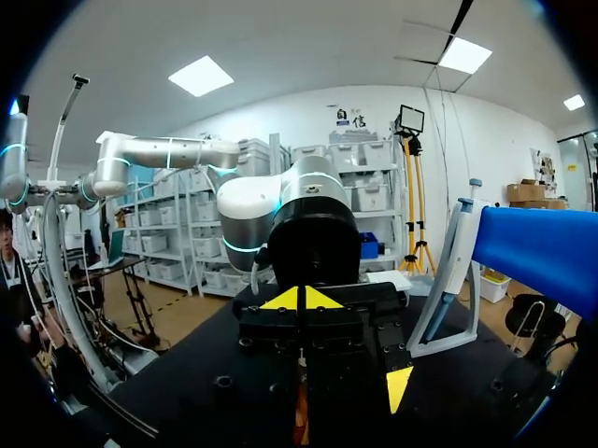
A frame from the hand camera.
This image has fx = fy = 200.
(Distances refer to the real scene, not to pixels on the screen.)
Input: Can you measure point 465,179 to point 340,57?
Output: 2.19 meters
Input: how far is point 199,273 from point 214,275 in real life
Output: 0.29 meters
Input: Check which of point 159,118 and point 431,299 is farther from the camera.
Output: point 159,118
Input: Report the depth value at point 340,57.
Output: 1.59 meters
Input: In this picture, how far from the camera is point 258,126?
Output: 2.43 meters
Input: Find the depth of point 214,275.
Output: 2.13 meters
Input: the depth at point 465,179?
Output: 1.94 meters
